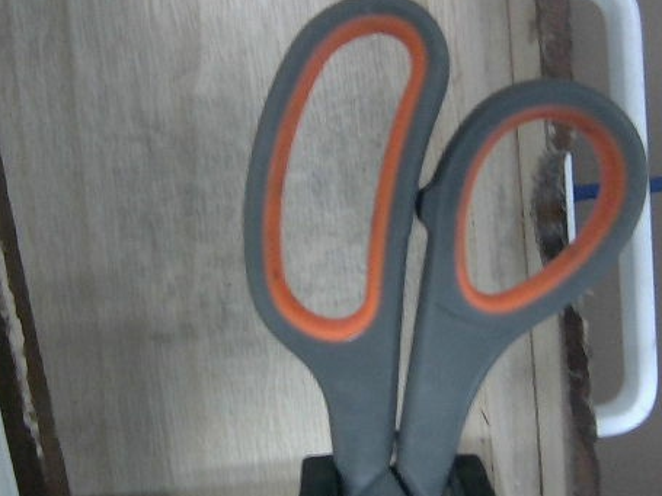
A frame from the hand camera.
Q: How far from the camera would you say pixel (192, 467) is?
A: Around 28.9 centimeters.
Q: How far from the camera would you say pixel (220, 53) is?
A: Around 26.7 centimeters.
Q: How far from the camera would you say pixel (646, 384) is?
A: Around 24.8 centimeters.
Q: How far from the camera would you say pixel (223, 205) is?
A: Around 27.5 centimeters.
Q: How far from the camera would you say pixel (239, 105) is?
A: Around 27.0 centimeters.
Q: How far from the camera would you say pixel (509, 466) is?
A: Around 27.5 centimeters.
